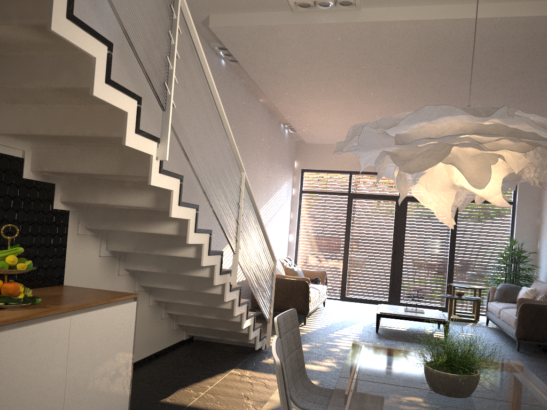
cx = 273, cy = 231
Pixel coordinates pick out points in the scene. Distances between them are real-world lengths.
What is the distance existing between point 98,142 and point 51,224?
2.77 feet

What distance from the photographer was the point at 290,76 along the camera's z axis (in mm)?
6114

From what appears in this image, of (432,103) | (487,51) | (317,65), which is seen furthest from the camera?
(432,103)

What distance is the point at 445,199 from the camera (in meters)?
2.00

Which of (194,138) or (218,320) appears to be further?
(218,320)

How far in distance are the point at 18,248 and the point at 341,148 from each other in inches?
68.1

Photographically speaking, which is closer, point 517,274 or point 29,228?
point 29,228

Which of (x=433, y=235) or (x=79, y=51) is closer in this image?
(x=79, y=51)

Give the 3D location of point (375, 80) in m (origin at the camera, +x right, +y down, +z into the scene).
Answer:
(1.31, -1.92, 6.05)

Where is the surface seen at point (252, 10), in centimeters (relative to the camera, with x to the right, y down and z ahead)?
(-21, -217, 466)

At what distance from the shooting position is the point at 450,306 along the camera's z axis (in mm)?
8900

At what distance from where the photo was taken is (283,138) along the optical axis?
956 cm

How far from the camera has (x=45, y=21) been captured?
1931mm

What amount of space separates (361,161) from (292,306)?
5171 mm

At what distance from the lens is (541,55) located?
4.88 m

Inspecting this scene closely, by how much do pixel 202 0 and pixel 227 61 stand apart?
148 centimetres

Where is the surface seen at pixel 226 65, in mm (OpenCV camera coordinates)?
(-619, -2162, 6190)

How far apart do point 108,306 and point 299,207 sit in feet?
26.8

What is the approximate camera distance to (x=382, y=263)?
412 inches

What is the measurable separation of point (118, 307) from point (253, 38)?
333cm

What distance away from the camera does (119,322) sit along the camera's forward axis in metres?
3.02

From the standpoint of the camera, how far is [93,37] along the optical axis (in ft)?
6.95

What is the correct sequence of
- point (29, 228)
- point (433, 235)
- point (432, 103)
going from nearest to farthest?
point (29, 228) → point (432, 103) → point (433, 235)
